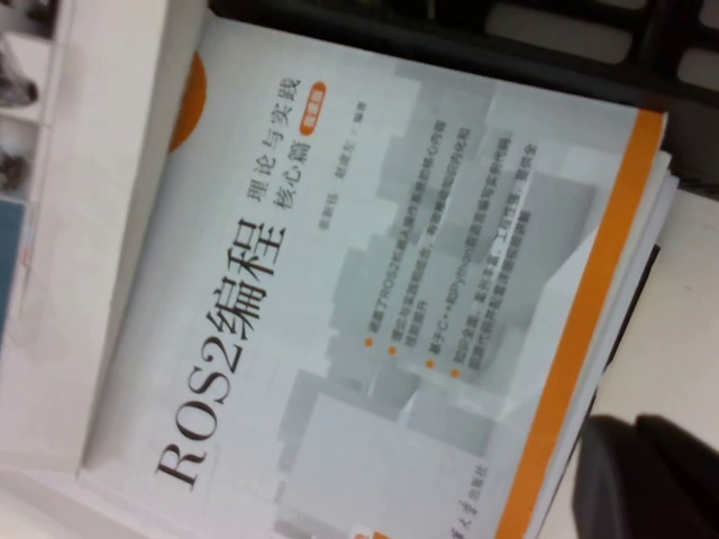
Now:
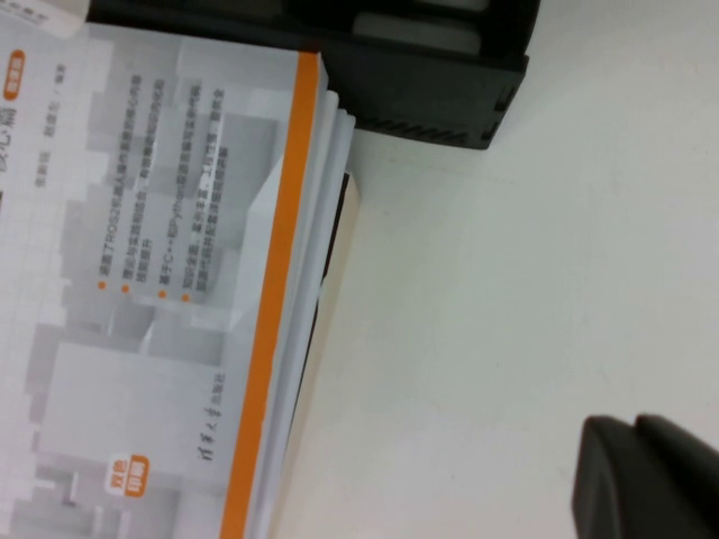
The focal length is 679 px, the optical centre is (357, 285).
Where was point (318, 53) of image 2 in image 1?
[664, 113]
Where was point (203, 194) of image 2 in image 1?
[493, 261]
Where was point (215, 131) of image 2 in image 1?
[518, 192]
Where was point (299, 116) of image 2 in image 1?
[624, 185]
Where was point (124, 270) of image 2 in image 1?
[393, 330]
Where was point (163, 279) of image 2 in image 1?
[433, 347]
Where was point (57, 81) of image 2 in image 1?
[356, 119]
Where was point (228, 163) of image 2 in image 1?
[528, 229]
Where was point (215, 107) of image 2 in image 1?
[523, 164]
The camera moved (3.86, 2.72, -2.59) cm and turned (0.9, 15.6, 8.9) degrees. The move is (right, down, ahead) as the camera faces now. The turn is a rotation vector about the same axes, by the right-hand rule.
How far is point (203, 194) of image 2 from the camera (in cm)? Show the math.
In image 1: (493, 261)
Lens distortion: small
With the camera's turn undone = (493, 261) rotated by (-0.9, -15.6, -8.9) degrees = (303, 266)
Disparity in x = 303 - 203 = 100 px
Pixels from centre = 303 - 357 = -54 px
Depth = (focal length * move right - pixels from centre * move ahead) / disparity = (679 * 3.86 - (-54) * (-2.59)) / 100 = (2620.94 - 139.86) / 100 = 2481.08 / 100 = 24.8 cm
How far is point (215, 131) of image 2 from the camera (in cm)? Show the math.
In image 1: (518, 192)
Lens distortion: small
With the camera's turn undone = (518, 192) rotated by (-0.9, -15.6, -8.9) degrees = (316, 196)
Disparity in x = 316 - 215 = 101 px
Pixels from centre = 316 - 357 = -41 px
Depth = (focal length * move right - pixels from centre * move ahead) / disparity = (679 * 3.86 - (-41) * (-2.59)) / 101 = (2620.94 - 106.19) / 101 = 2514.75 / 101 = 24.9 cm
